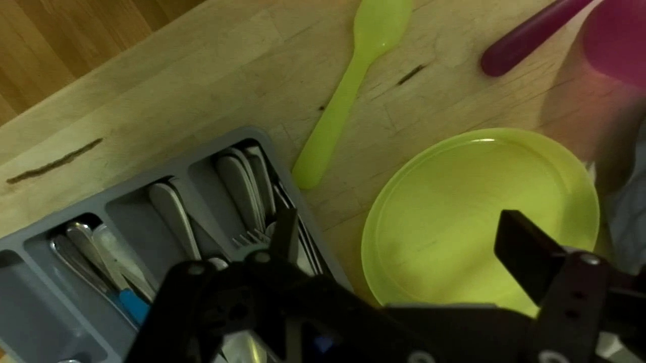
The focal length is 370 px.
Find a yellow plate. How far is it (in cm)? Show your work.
Location: (469, 202)
Edges: (369, 210), (599, 227)
Size in the image = √((599 − 369)² + (227 − 210)²) = 231 px
Physical size ≈ 18.5 cm
Depth = focal length × physical size ÷ size in the image = 370 × 18.5 ÷ 231 = 29.6 cm
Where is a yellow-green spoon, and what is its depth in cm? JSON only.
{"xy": [343, 109], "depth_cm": 26.6}
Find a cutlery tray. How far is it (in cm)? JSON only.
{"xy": [138, 219], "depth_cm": 26.5}
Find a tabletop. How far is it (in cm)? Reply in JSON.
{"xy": [226, 91], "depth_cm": 25.9}
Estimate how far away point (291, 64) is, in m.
0.254
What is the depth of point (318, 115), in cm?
26.8
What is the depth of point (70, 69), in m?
1.105
